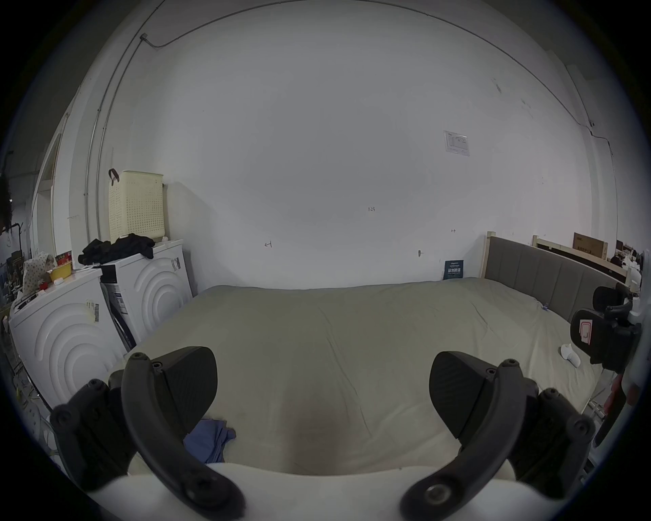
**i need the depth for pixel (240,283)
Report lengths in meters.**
Approximately 1.219 m

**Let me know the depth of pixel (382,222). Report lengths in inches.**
Approximately 44.2 in

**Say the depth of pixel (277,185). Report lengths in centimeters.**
Approximately 107.1 cm

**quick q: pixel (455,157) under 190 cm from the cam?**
Yes

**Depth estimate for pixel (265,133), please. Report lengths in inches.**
Approximately 38.8 in

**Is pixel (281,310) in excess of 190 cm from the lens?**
No

